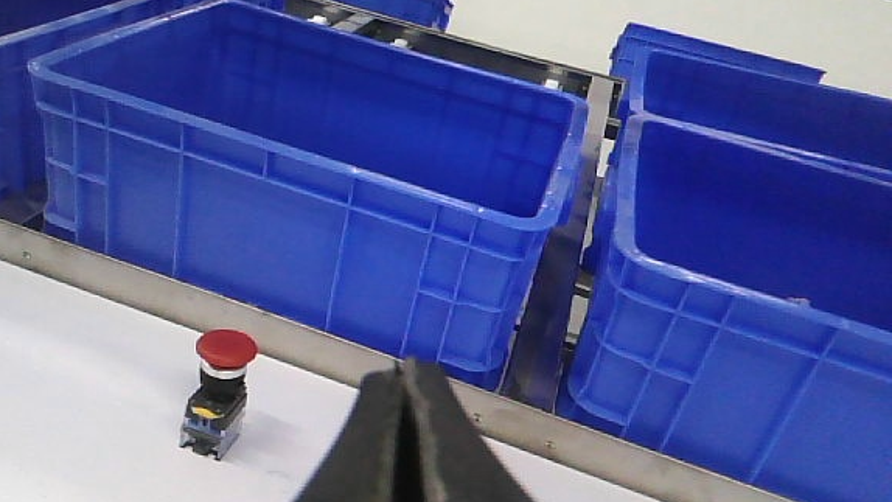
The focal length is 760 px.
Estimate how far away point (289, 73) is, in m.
0.866
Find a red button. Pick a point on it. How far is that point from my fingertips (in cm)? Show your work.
Where the fingertips would meet: at (409, 427), depth ≈ 11.7 cm
Red button: at (227, 350), depth ≈ 48.5 cm
Ahead = object depth - fingertip depth = 48.5 - 11.7 = 36.8 cm
Right of the fingertips ≈ -10.6 cm
Down from the fingertips ≈ 5.2 cm
Distance = √(ahead² + right² + down²) = √(36.8² + (-10.6)² + 5.2²) = 38.6 cm
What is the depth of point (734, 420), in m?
0.541
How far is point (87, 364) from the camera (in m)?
0.563
